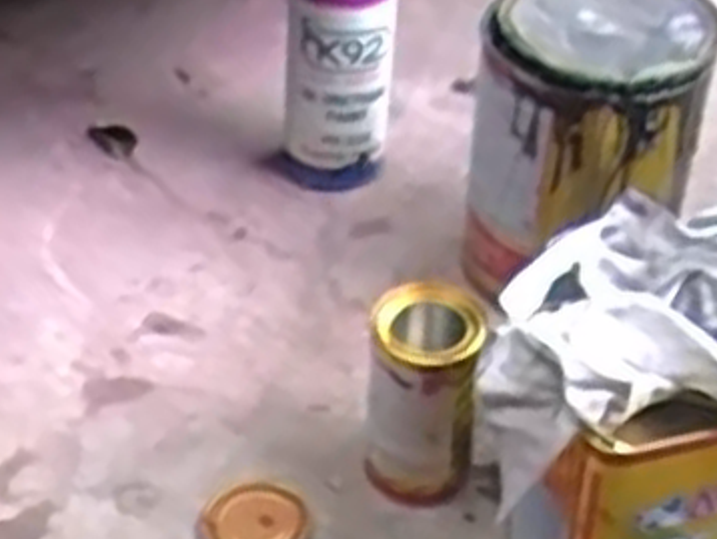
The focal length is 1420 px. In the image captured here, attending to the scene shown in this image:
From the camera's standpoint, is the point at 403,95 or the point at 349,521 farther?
the point at 403,95

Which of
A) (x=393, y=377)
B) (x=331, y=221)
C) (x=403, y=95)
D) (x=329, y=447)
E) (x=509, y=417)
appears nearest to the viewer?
(x=509, y=417)

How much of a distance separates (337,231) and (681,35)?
11.91 inches

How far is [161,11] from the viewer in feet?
4.613

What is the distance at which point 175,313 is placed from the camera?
105.0 centimetres

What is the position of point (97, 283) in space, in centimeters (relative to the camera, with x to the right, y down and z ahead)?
(-19.4, 1.1, 107.5)

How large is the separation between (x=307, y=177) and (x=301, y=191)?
0.016m

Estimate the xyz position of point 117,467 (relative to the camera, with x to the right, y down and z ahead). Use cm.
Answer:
(-15.5, 12.8, 93.1)

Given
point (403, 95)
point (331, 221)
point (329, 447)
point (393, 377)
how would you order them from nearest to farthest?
point (393, 377) → point (329, 447) → point (331, 221) → point (403, 95)

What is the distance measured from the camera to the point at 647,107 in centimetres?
90.8

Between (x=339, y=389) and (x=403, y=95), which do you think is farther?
(x=403, y=95)

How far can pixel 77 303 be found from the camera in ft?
3.484

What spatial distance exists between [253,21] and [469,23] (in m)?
0.204

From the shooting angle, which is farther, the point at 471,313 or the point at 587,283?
the point at 471,313

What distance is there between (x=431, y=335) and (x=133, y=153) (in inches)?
16.22

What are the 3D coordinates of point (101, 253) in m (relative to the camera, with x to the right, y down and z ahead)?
(-0.196, -0.012, 1.104)

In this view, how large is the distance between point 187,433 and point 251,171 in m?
0.310

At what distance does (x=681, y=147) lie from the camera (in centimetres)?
94.1

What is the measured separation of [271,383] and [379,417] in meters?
0.142

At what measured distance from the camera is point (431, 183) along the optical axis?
1.180 metres

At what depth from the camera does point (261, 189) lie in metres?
1.163

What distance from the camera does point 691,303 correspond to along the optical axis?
63.1cm

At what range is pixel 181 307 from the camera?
105.6 centimetres
